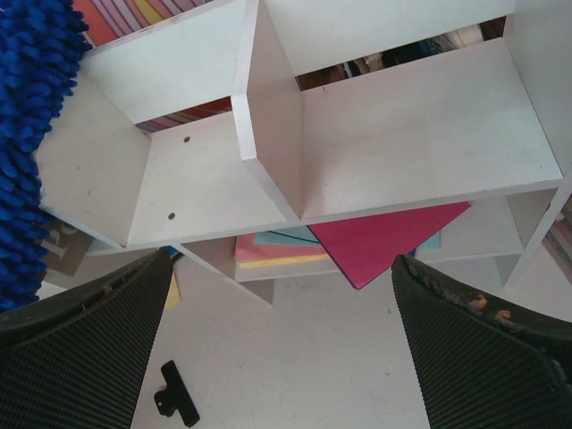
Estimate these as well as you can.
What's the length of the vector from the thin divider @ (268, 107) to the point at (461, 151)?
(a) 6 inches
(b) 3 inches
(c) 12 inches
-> a
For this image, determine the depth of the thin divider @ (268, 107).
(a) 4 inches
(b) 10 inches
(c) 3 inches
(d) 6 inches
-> b
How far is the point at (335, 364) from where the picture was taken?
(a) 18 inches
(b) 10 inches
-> a
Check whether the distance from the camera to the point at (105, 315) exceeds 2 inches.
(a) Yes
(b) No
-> a
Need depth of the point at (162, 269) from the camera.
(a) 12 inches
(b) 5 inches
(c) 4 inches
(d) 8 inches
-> b
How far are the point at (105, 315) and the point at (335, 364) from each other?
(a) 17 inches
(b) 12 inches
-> a
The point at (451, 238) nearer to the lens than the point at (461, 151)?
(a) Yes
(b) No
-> b
